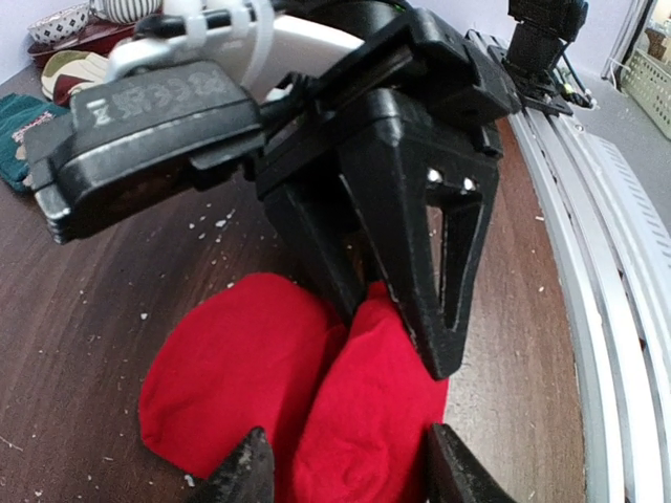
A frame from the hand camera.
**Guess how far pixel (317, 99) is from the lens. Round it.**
10 centimeters.

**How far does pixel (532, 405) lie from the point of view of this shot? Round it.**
13 centimeters.

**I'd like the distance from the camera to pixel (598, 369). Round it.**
14 centimeters.

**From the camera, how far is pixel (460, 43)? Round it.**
8 centimeters.

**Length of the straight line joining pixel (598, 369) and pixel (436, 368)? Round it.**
10 centimeters.

